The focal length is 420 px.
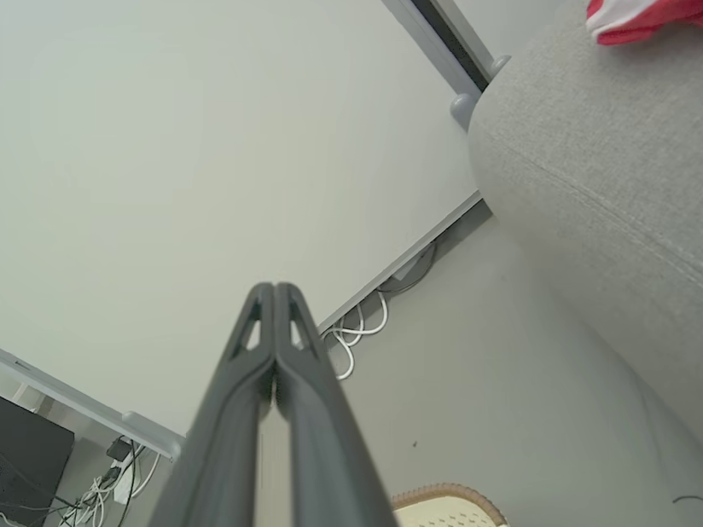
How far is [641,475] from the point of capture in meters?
0.471

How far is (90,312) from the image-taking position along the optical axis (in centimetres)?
77.0

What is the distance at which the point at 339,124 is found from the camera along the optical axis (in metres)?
0.705

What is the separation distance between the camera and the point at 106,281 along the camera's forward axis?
2.445ft

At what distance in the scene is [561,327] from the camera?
0.639 metres

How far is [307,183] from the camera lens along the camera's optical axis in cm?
74.2

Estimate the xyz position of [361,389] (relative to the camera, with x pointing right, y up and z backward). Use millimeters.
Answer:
(16, -244, -822)

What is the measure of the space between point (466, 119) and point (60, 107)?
65.7 centimetres

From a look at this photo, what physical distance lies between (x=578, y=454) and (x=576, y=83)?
40.9cm

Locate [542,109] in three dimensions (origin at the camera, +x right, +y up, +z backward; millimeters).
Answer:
(148, 121, -361)

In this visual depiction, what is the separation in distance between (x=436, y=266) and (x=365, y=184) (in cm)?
24.8

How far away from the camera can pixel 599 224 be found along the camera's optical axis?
0.283m

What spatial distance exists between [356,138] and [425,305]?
346 millimetres

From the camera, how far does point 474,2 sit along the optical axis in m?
0.666

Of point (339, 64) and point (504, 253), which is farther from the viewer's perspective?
point (504, 253)

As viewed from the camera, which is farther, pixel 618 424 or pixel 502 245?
pixel 502 245

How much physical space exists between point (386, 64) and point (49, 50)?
0.506 metres

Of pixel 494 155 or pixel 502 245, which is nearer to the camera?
pixel 494 155

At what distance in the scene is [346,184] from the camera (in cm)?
76.0

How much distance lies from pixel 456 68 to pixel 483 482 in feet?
2.008

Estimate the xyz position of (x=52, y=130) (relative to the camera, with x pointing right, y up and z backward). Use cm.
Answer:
(-47.4, 21.4, -60.0)

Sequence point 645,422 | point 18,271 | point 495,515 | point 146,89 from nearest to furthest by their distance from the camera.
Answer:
point 495,515
point 645,422
point 146,89
point 18,271

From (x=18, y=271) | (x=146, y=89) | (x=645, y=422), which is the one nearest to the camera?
(x=645, y=422)
